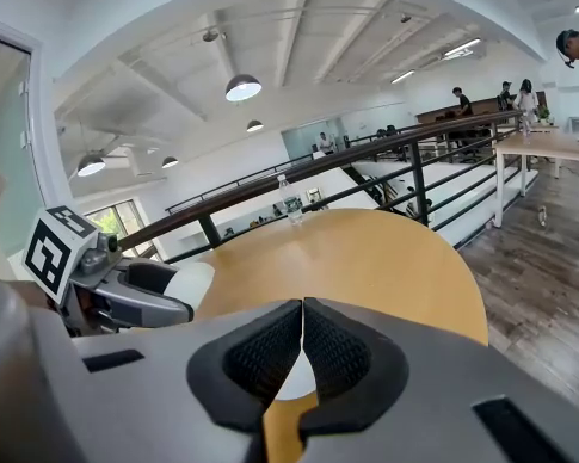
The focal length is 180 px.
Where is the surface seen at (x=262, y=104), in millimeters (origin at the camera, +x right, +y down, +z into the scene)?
(-1042, -4368, 5335)

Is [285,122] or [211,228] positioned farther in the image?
[285,122]

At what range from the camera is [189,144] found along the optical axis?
5.55 meters

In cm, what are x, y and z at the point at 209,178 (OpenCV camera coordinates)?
(-296.1, -187.9, 619.0)

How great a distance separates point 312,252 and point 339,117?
7158mm

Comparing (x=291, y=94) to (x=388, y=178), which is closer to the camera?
(x=388, y=178)

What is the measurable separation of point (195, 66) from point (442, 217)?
509.8cm

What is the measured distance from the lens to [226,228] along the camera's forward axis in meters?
6.50

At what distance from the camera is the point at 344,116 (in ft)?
19.32

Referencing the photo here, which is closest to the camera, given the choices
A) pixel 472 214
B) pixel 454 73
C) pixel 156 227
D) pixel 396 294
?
pixel 396 294

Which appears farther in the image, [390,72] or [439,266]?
[390,72]

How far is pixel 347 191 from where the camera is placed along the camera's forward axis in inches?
39.72

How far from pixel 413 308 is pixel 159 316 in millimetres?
363

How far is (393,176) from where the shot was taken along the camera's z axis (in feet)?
3.31

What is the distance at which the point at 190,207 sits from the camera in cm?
91.6

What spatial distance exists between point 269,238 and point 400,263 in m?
0.55

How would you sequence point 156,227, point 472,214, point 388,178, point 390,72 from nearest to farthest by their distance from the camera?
point 156,227, point 388,178, point 472,214, point 390,72

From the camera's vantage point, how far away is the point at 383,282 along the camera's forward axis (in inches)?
13.96

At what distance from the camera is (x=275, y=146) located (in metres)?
6.08

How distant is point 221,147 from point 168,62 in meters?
3.58

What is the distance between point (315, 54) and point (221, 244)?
5752 mm

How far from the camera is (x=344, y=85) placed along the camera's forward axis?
17.381ft

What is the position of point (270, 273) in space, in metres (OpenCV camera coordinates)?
(-0.058, 0.129, 0.549)
